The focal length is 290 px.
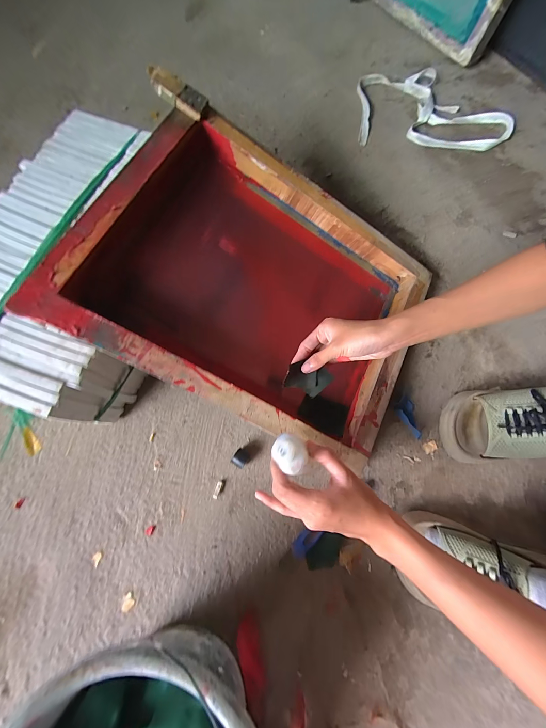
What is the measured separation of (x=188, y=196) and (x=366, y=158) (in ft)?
1.437

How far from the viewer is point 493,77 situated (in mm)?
645

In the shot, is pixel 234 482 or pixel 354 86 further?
pixel 354 86

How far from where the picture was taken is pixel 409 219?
0.541m

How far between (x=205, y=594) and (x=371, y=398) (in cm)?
34.3

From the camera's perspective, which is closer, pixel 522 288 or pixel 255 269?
pixel 522 288

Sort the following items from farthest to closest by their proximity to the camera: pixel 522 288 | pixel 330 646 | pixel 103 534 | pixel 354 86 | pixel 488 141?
pixel 354 86
pixel 488 141
pixel 103 534
pixel 330 646
pixel 522 288

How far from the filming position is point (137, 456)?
452 millimetres

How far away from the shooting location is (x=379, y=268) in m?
0.484

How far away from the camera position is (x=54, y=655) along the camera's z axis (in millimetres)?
390

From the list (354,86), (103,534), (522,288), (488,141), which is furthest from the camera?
(354,86)

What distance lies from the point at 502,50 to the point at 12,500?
4.427 ft

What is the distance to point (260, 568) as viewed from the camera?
1.321ft

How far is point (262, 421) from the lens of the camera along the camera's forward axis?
36.7 centimetres

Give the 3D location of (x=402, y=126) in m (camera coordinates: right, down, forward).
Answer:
(0.300, -0.549, 0.623)

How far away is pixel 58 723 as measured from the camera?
0.919 ft

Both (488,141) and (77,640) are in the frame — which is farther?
(488,141)

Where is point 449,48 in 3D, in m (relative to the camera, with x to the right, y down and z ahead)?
(0.455, -0.809, 0.677)

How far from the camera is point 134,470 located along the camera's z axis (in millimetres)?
446

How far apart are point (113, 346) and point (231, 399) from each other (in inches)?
5.65

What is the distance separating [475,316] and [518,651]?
279 mm

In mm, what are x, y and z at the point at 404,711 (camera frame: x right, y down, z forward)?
(162, 418, 359)

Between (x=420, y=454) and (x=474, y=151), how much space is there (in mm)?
661
